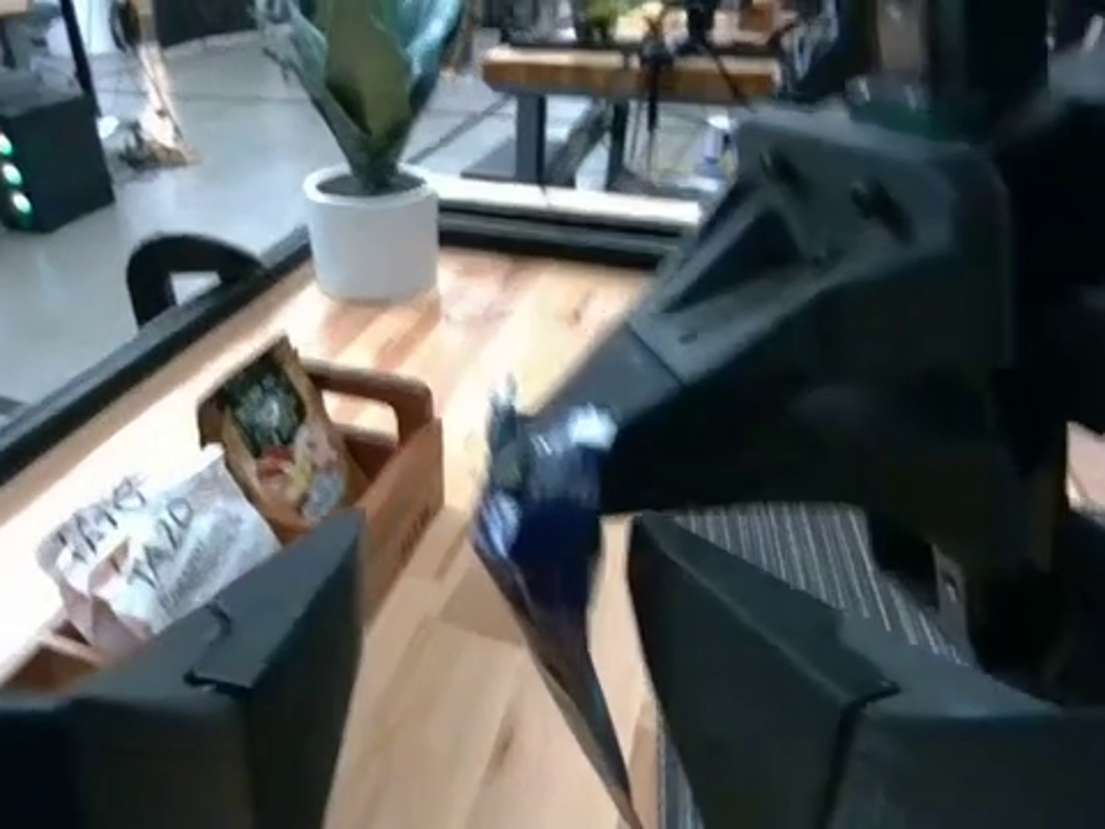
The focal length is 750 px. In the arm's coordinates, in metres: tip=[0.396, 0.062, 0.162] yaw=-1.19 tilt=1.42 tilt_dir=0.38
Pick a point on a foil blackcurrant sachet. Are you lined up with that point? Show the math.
Foil blackcurrant sachet: pixel (539, 519)
Going straight down, the gripper lands at: (514, 551)
Gap right in the picture ≈ 0.002 m
Gap up in the picture ≈ -0.002 m
Picture right, in the arm's axes = (cos(yaw), sin(yaw)) = (cos(-1.19), sin(-1.19)) = (0.372, -0.928)
Picture up, in the arm's axes = (-sin(yaw), cos(yaw)) = (0.928, 0.372)
Move = gap right × picture right + gap up × picture up = 0.002 × (0.372, -0.928) + (-0.002) × (0.928, 0.372) = (-0.001, -0.003) m
Target = tip + move = (0.396, 0.062) + (-0.001, -0.003) = (0.395, 0.059) m
Distance to move = √((-0.001)² + (-0.003)²) = 0.003 m
Lined up (within 0.02 m)? 0.003 < 0.02, so yes
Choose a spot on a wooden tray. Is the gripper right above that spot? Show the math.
Wooden tray: pixel (401, 459)
Going straight down, the gripper lands at: (514, 551)
Gap right in the picture ≈ -0.030 m
Gap up in the picture ≈ 0.183 m
Picture right, in the arm's axes = (cos(yaw), sin(yaw)) = (cos(-1.19), sin(-1.19)) = (0.372, -0.928)
Picture up, in the arm's axes = (-sin(yaw), cos(yaw)) = (0.928, 0.372)
Move = gap right × picture right + gap up × picture up = -0.030 × (0.372, -0.928) + 0.183 × (0.928, 0.372) = (0.159, 0.096) m
Target = tip + move = (0.396, 0.062) + (0.159, 0.096) = (0.555, 0.158) m
Distance to move = √(0.159² + 0.096²) = 0.186 m
Lined up (within 0.02 m)? 0.186 ≥ 0.02, so no
